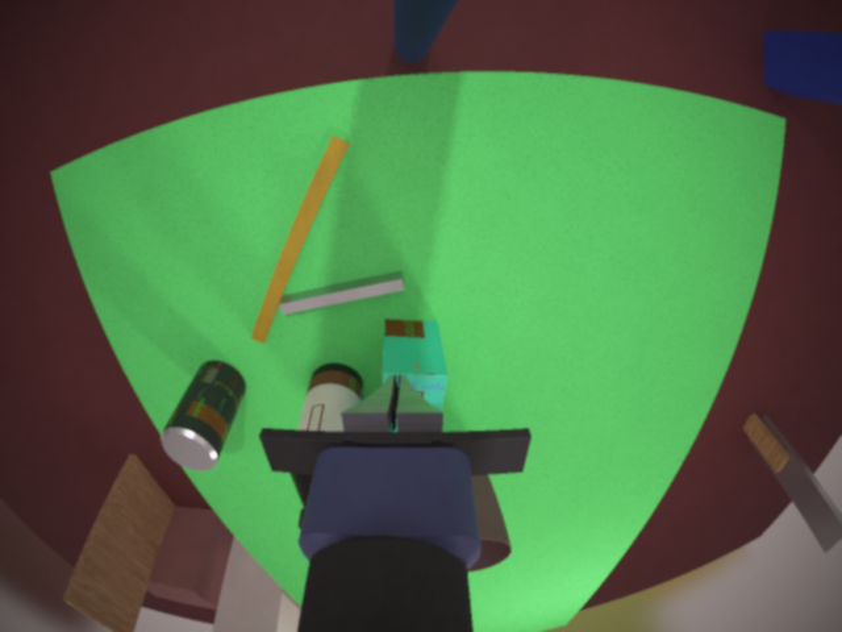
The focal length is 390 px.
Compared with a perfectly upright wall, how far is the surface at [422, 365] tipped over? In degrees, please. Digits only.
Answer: 0
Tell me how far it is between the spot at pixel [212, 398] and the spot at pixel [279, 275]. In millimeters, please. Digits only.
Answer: 151
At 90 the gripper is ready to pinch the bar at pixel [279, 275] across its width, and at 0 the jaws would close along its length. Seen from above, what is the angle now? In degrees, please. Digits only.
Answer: 61
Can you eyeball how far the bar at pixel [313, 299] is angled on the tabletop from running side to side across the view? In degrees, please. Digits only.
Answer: 10
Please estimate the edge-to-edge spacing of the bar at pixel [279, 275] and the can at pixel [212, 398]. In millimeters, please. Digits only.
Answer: 52
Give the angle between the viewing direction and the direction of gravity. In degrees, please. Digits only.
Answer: 30
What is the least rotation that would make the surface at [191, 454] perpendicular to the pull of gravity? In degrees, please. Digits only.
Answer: 0
